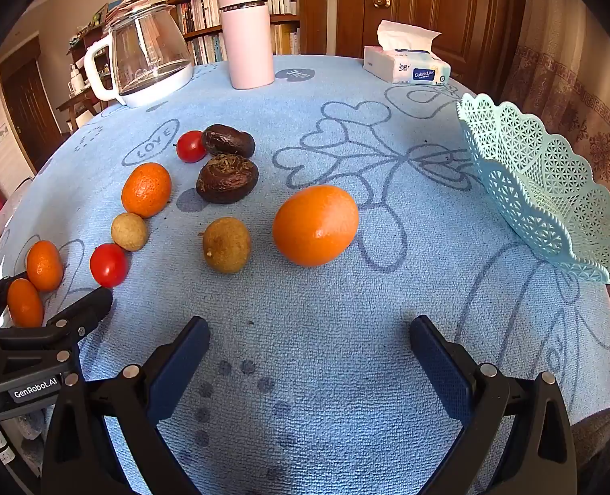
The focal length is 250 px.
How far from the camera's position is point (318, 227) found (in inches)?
4.27

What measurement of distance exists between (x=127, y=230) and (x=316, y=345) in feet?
0.42

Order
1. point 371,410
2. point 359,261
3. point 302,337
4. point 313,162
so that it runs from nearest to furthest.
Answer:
point 371,410
point 302,337
point 359,261
point 313,162

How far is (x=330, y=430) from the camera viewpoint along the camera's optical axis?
82 millimetres

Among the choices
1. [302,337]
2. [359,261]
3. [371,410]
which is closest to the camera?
[371,410]

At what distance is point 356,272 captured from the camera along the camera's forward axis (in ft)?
0.41

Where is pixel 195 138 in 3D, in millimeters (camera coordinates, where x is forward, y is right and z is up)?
(175, -90, 89)

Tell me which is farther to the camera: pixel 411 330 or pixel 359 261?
pixel 359 261

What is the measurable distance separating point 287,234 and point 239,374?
68mm

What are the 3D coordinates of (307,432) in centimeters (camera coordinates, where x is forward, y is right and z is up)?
(8.1, 0.1, -7.7)

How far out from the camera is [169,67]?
0.29 m

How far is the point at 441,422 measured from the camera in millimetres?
78

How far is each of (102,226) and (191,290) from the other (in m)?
0.12

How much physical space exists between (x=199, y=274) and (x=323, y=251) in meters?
0.07

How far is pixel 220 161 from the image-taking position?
151 mm

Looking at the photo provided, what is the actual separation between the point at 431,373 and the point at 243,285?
98mm

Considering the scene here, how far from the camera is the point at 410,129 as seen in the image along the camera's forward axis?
0.21 meters

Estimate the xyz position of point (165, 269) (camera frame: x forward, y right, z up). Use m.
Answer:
(0.130, -0.083, -0.013)

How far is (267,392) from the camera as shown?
9.3 centimetres

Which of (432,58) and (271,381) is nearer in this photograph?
(271,381)

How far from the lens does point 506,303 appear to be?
0.357 ft

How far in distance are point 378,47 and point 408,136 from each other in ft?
0.79

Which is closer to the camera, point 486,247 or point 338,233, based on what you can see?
point 338,233
